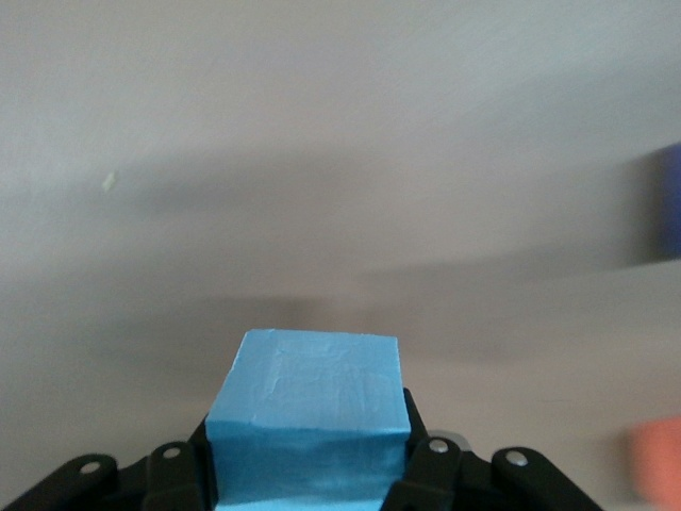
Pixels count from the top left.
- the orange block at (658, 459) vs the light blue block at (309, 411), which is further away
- The orange block.
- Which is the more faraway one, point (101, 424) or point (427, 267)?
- Point (101, 424).
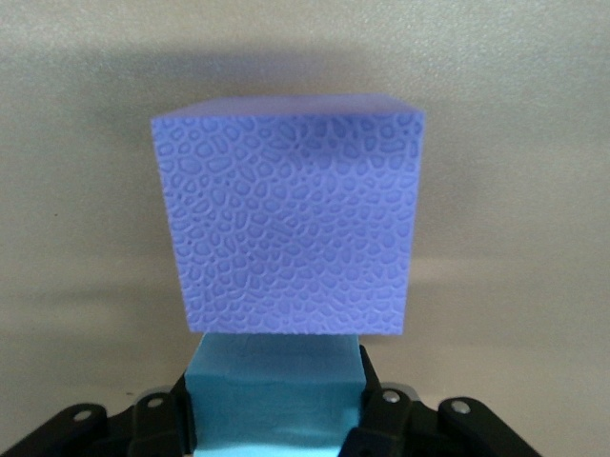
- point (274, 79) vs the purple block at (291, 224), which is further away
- Point (274, 79).
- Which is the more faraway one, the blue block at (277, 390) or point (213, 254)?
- The blue block at (277, 390).
